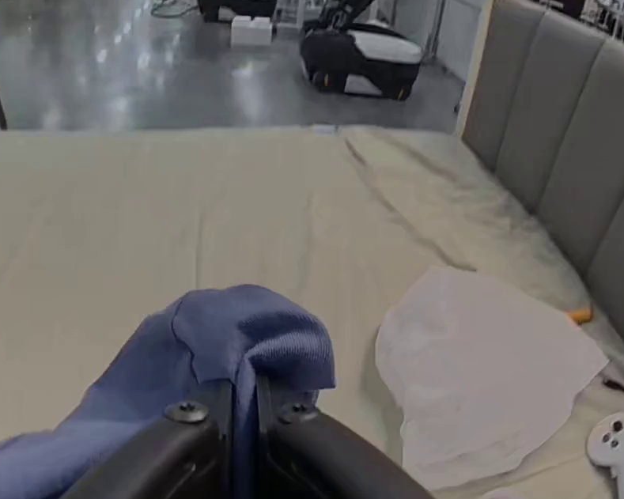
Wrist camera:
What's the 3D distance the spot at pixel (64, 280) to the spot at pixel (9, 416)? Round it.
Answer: Around 21 cm.
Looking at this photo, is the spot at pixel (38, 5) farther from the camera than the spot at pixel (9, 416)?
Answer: Yep.
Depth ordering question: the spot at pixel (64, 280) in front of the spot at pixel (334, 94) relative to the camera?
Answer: Yep.
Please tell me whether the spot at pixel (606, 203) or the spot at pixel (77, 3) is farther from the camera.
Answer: The spot at pixel (77, 3) is the more distant one.
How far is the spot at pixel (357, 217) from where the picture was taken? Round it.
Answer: Looks like 73 cm.
